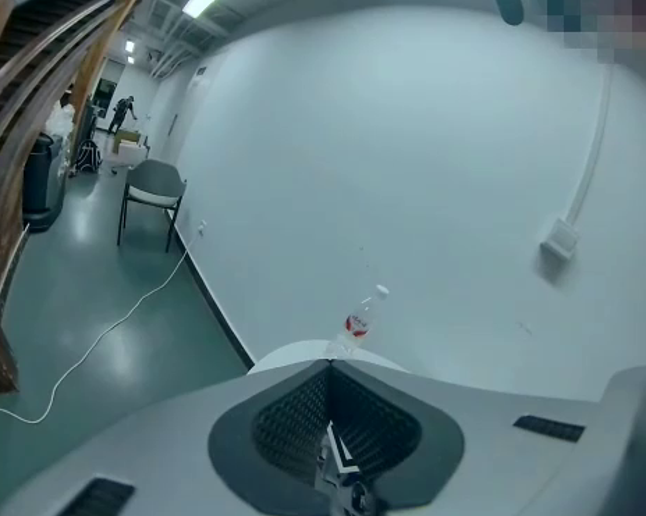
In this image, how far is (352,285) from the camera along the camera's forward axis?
2.567 ft

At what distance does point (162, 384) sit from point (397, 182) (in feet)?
4.832

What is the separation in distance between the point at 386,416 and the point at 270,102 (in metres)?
1.575

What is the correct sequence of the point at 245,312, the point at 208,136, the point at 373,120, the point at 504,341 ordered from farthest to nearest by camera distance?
the point at 208,136 → the point at 245,312 → the point at 373,120 → the point at 504,341

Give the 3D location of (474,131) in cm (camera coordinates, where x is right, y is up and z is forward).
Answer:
(48.9, 41.5, 52.6)

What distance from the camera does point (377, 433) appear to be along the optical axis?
0.228 feet

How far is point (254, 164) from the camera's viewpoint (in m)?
1.207

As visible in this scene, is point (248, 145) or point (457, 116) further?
point (248, 145)

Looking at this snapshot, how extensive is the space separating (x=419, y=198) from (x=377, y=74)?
2.048ft

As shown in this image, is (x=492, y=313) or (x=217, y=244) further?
(x=217, y=244)

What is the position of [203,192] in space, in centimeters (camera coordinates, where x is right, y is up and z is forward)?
(-102.8, 55.8, 164.4)

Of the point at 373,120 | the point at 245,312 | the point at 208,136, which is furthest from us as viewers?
the point at 208,136

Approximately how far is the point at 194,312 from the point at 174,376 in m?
0.541

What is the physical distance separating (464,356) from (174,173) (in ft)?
7.031

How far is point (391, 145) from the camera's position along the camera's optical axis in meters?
0.698

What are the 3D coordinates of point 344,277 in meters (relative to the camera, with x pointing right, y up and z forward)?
(0.083, -0.076, 0.804)

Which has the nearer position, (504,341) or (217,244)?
(504,341)

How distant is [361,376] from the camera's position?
0.088 meters

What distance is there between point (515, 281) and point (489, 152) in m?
0.405

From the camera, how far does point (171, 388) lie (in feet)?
2.905

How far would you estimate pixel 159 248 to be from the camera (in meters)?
1.812

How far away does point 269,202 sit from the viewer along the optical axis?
3.585ft

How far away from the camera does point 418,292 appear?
63.7 cm
